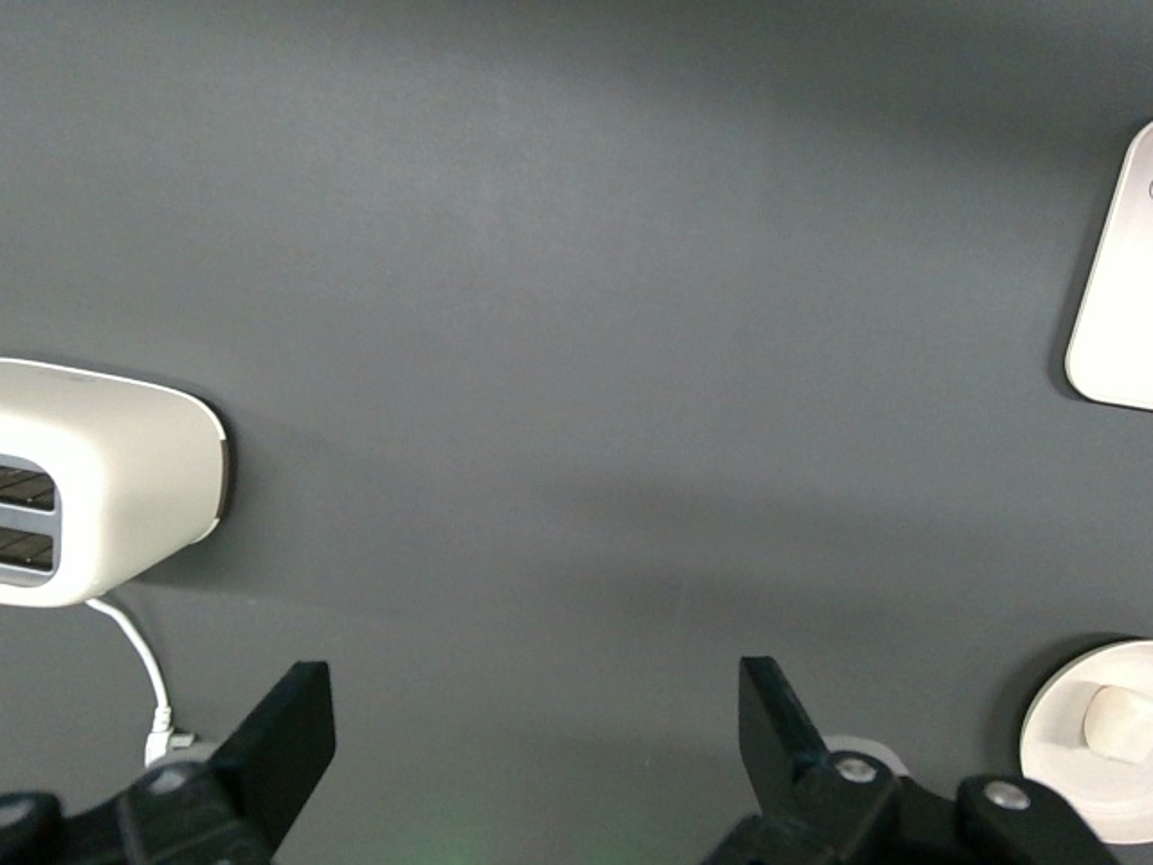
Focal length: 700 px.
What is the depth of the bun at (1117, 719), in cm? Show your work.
Real size ≈ 6.2 cm
Opposite edges: (1117, 687), (1117, 759)
Size in the image = 759 - 687 = 72 px
Depth = focal length × real size / size in the image = 700 × 6.2 / 72 = 60.3 cm
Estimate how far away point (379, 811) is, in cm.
66.7
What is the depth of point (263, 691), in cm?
64.3
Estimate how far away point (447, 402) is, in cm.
58.2
